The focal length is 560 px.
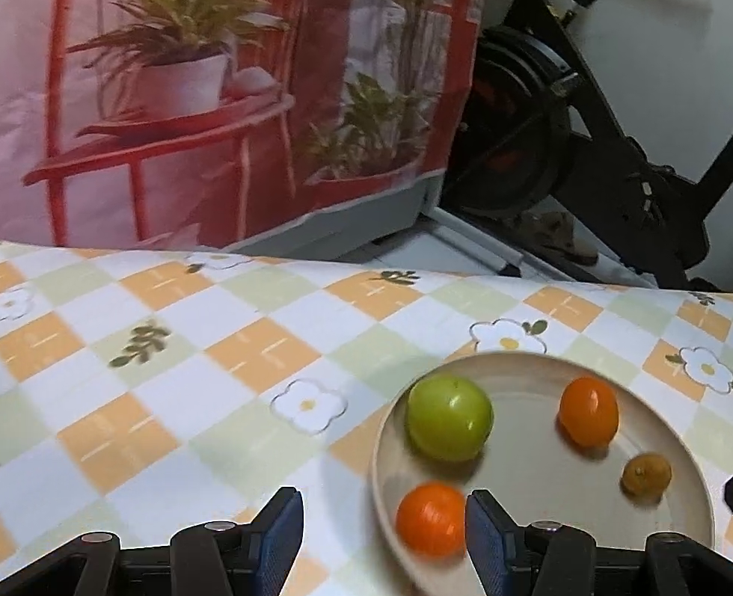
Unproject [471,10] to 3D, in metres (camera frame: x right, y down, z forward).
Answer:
(0.222, -0.637, 1.101)

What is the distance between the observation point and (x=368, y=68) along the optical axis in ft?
3.26

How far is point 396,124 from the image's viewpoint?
1134 mm

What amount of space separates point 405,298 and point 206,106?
0.53 m

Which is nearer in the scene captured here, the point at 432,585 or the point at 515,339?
the point at 432,585

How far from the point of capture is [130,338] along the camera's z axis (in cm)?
35.4

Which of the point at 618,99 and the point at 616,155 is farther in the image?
the point at 618,99

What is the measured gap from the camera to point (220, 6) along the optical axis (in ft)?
2.31

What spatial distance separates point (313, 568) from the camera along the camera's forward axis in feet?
0.80

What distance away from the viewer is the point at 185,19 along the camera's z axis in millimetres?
675

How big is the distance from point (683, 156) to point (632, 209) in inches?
11.05

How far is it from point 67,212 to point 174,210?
0.598ft

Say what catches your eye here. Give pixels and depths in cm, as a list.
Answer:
- cream plate (683, 470): 28.6 cm
- oval orange fruit (588, 411): 30.7 cm
- green fruit (450, 417): 27.8 cm
- small brownish fruit (647, 474): 27.8 cm
- printed backdrop (152, 59): 67.2 cm
- round orange fruit (430, 519): 23.9 cm

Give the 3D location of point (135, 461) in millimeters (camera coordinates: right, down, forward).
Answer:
(-127, 86, 277)

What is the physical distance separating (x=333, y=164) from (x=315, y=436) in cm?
83.2

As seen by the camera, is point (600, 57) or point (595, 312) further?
point (600, 57)

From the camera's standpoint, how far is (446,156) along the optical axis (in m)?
1.35

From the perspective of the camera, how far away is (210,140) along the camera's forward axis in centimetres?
82.0
